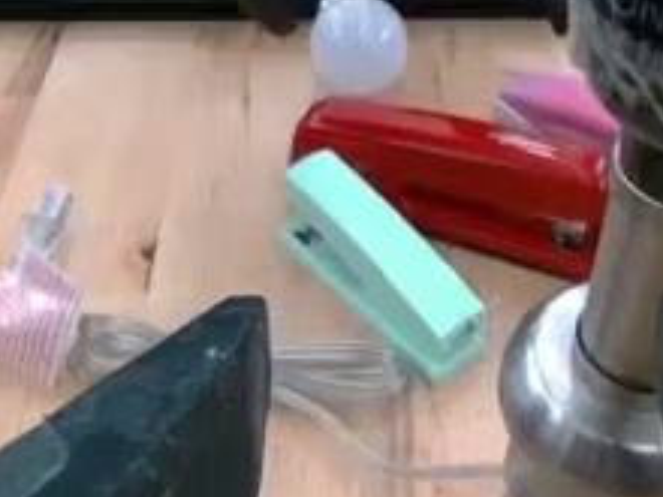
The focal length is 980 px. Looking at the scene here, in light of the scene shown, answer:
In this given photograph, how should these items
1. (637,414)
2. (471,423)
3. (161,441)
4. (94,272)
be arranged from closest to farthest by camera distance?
(161,441) → (637,414) → (471,423) → (94,272)

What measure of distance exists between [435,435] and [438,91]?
0.760 feet

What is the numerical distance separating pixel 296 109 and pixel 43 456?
1.647ft

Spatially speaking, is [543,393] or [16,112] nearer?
[543,393]

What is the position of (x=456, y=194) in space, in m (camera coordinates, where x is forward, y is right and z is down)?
(0.468, 0.061, -0.027)

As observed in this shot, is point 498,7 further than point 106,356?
Yes

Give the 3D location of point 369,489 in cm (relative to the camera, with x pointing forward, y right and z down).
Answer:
(40.0, 1.6, 9.6)

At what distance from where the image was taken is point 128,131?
0.554 metres

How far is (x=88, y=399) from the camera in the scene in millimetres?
79

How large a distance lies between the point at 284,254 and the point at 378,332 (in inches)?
2.70

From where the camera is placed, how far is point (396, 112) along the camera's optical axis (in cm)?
48.5

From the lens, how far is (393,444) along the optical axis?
0.414 meters

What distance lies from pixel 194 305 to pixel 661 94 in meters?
0.390

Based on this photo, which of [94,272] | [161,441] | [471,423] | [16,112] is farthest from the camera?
[16,112]

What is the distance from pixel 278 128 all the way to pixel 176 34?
0.376ft

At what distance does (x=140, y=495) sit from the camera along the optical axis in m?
0.066

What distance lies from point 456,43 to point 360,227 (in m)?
0.215

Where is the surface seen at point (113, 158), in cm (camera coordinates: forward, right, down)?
(53.8, -11.9, -5.0)

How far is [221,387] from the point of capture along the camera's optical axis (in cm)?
8.3

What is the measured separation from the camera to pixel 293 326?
1.501 feet

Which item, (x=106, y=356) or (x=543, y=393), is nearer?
(x=543, y=393)

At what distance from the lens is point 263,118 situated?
0.560m

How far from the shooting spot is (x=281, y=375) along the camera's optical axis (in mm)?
436
